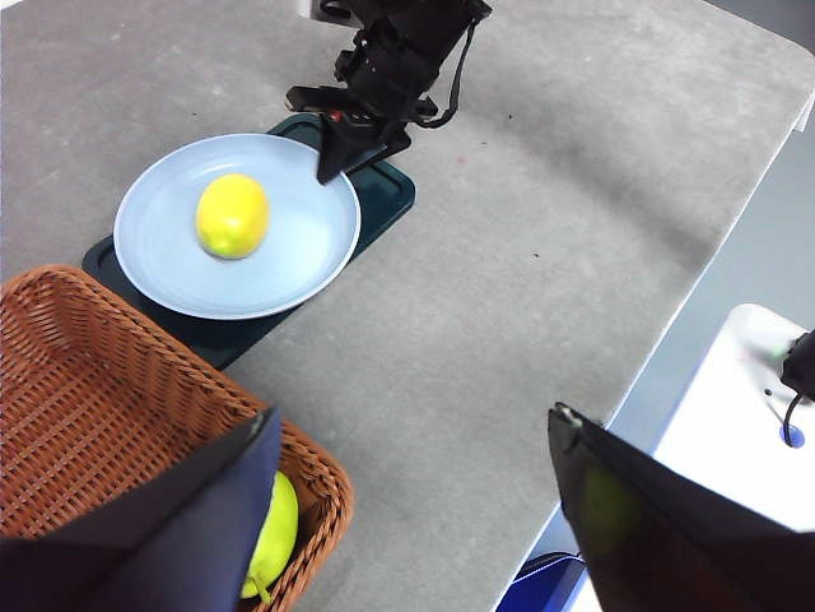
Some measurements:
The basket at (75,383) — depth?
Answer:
43.2cm
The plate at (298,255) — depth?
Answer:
51.0cm
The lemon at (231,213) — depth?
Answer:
47.1cm
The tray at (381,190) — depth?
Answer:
55.9cm
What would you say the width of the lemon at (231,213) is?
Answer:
5.9cm
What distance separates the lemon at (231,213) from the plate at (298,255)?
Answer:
6.8cm
